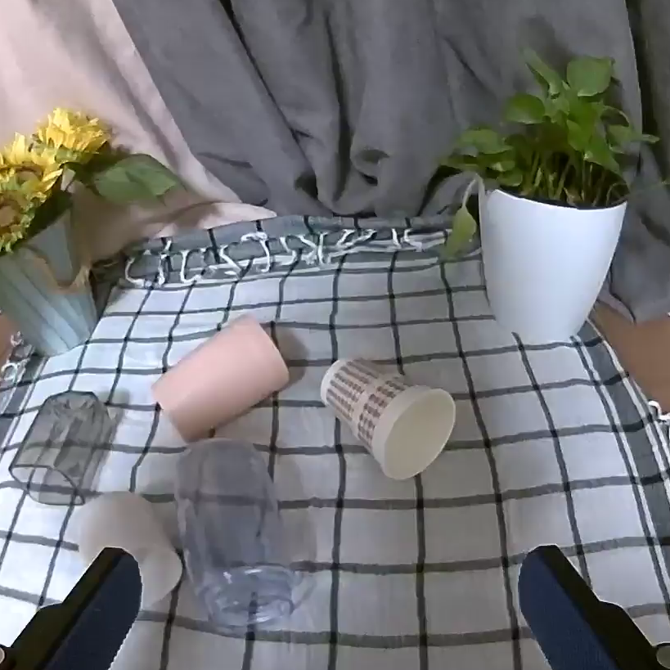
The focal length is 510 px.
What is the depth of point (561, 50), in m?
0.35
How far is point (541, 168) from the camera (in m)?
0.39
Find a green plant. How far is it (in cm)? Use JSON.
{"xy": [541, 135], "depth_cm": 34.9}
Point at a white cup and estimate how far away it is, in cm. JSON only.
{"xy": [401, 420], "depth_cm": 34.5}
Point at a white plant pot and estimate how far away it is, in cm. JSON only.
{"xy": [546, 254], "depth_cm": 39.0}
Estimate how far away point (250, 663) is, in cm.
30.0
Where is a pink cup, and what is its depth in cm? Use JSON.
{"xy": [237, 368], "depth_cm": 41.3}
